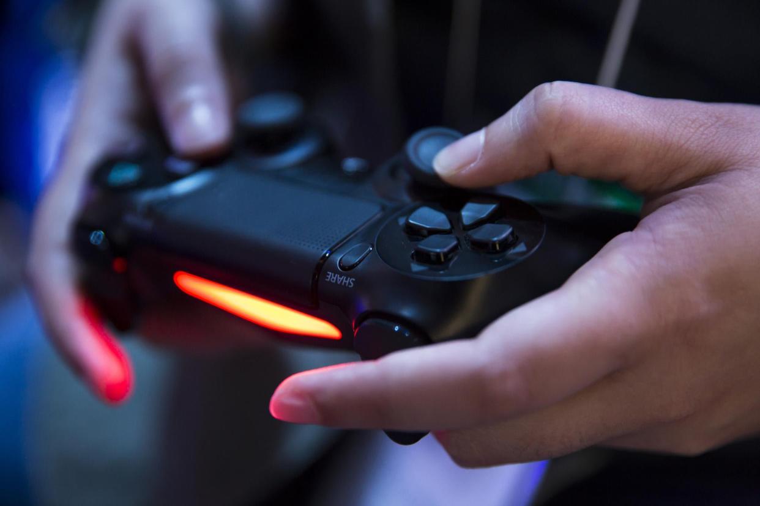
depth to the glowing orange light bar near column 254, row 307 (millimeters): 239
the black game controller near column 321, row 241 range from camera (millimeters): 226
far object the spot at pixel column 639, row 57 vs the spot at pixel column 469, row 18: spot at pixel column 469, row 18
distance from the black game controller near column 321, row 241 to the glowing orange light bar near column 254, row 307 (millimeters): 26
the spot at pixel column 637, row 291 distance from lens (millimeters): 190
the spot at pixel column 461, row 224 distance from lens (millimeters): 219
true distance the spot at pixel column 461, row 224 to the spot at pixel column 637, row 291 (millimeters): 44
